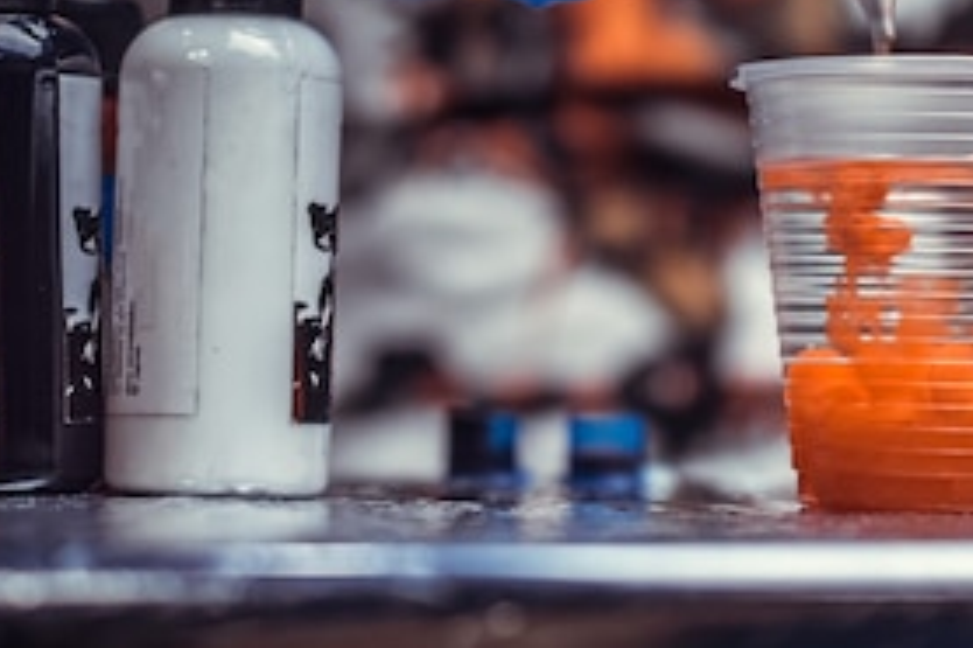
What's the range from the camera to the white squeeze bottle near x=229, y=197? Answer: The depth is 64.5 centimetres.
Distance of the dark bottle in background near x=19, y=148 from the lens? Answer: The camera is 64.6 centimetres from the dark bottle in background near x=19, y=148.
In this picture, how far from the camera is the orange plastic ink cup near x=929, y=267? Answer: Depth: 62.2 centimetres.
